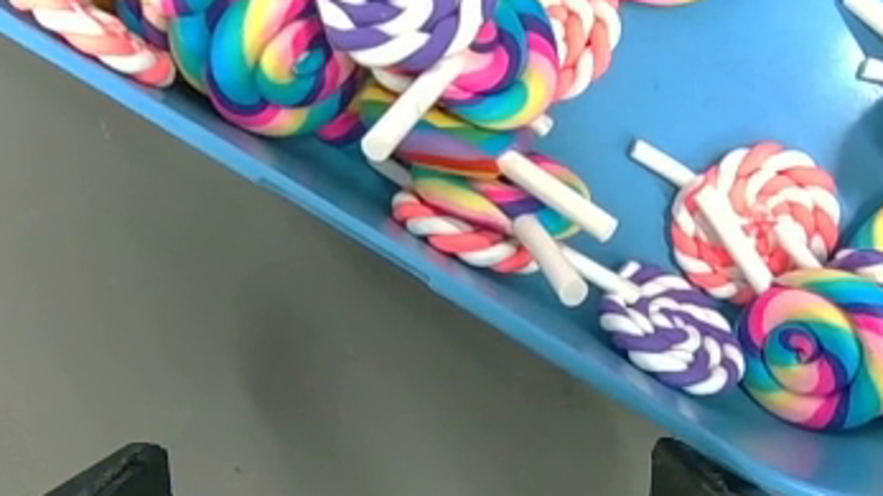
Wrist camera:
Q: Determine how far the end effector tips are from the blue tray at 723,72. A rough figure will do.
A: From the fingertips, the distance to the blue tray at 723,72 comes to 93 millimetres.
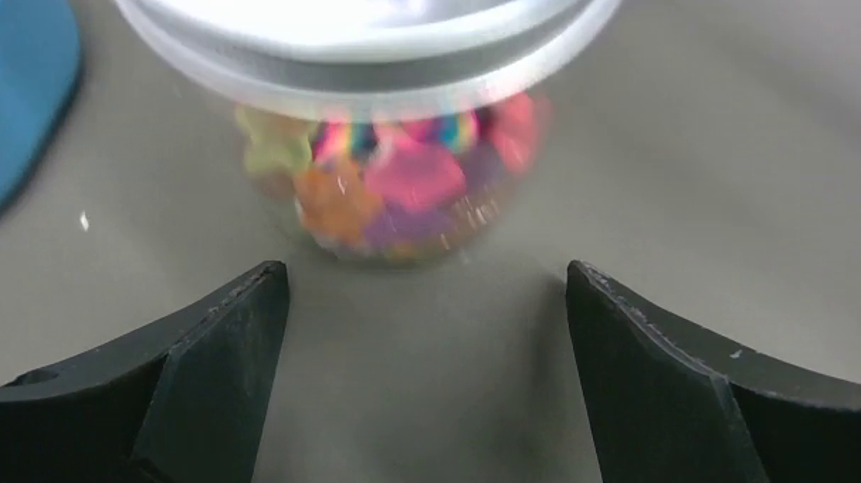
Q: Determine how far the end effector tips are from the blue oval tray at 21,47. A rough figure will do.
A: From the fingertips, the distance to the blue oval tray at 21,47 comes to 122 millimetres.
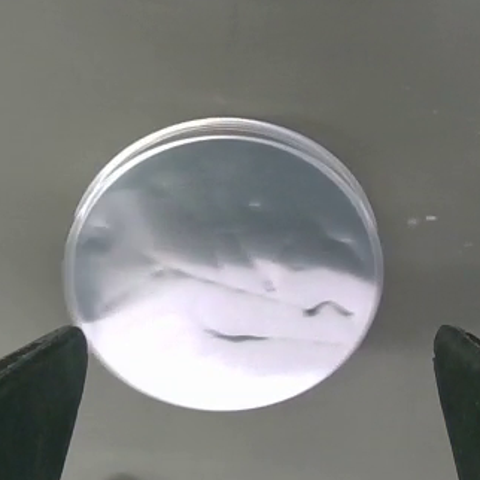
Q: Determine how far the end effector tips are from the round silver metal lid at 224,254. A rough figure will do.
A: From the fingertips, the distance to the round silver metal lid at 224,254 comes to 29 millimetres.
